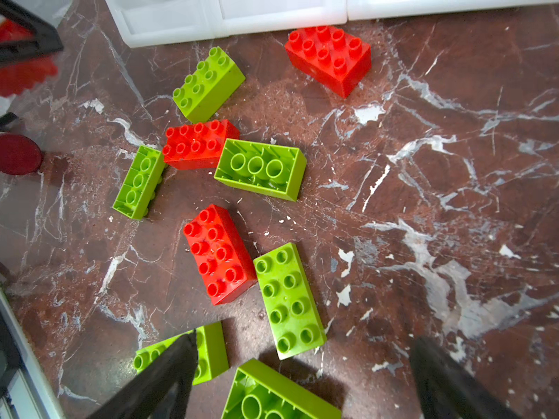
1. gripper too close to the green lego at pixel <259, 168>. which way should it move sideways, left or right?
right
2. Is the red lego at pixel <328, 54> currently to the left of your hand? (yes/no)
No.
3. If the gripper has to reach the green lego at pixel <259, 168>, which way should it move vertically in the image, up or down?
up
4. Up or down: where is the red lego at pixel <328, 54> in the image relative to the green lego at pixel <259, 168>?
up
